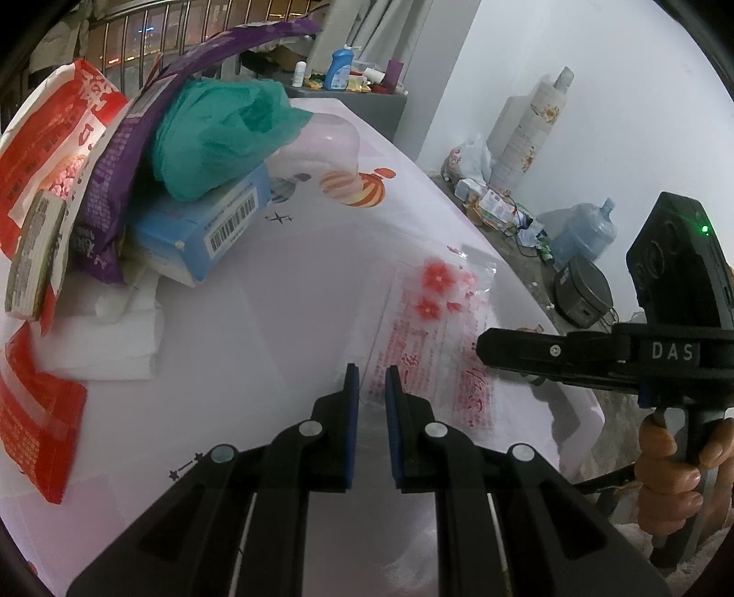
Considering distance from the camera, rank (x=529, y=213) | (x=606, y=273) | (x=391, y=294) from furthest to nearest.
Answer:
(x=529, y=213), (x=606, y=273), (x=391, y=294)

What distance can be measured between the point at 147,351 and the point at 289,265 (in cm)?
9.5

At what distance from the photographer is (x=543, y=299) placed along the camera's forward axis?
100.8 cm

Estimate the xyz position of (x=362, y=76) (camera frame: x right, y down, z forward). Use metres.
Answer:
(-0.018, -0.952, 0.869)

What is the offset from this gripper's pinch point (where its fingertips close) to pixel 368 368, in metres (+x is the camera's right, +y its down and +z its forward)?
(0.001, -0.006, 0.006)

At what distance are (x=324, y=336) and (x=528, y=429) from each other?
12.9 centimetres

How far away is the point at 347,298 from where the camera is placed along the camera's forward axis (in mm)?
159

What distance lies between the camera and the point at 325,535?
0.280ft

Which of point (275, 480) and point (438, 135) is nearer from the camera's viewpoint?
point (275, 480)

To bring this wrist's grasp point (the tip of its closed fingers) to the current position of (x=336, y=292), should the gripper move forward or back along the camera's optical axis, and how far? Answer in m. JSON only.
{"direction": "forward", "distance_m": 0.029}

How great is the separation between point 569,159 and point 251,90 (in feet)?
5.29

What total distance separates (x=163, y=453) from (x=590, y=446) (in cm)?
25.4

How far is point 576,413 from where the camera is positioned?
15.0 centimetres

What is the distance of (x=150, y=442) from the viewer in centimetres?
8.6

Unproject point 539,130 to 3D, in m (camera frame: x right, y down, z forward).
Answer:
(0.868, -0.899, 1.007)

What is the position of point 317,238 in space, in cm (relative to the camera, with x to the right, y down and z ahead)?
(-3.3, -4.7, 18.2)

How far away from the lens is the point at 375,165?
0.27 meters

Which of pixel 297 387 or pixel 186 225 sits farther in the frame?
pixel 297 387

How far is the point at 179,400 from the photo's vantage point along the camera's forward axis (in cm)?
10.1

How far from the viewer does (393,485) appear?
0.10 meters

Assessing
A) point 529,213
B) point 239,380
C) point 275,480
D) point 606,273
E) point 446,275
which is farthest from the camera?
point 529,213

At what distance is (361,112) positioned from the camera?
3.010ft

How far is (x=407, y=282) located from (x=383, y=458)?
107 millimetres

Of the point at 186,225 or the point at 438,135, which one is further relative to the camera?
the point at 438,135

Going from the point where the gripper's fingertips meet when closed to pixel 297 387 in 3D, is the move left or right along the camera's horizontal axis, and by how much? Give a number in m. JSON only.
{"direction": "left", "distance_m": 0.031}

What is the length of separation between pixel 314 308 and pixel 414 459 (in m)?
0.10

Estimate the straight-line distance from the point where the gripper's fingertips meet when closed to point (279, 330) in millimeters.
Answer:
50
